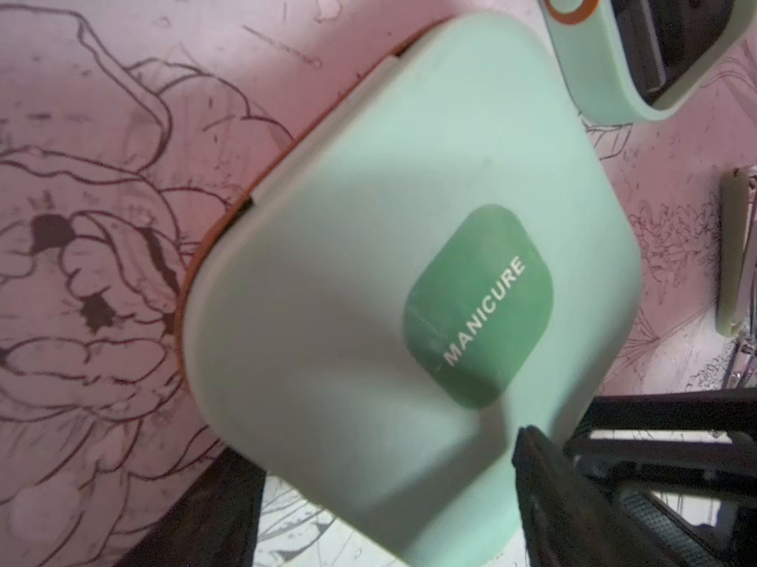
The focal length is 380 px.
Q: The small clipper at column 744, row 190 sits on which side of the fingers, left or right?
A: Right
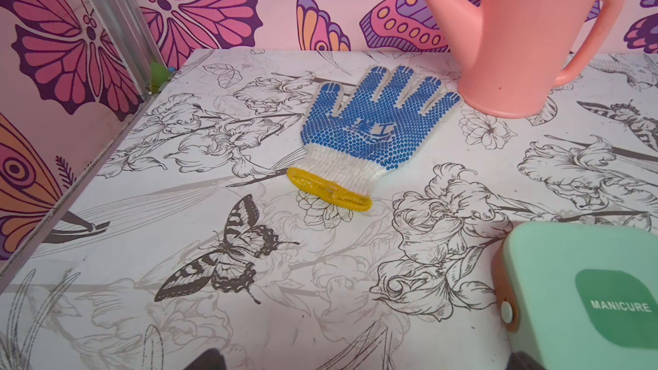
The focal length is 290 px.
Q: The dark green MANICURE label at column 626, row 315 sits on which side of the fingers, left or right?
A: Right
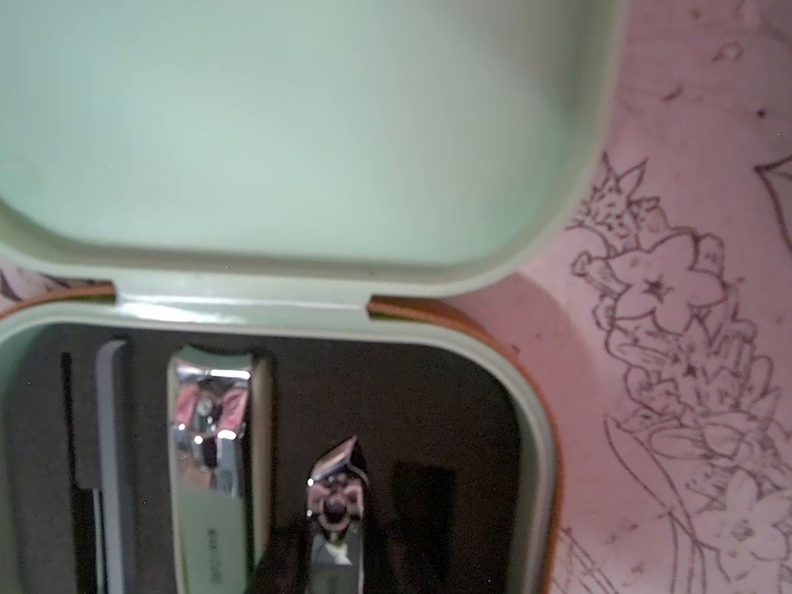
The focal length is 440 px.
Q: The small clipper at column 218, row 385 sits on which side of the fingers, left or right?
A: Left
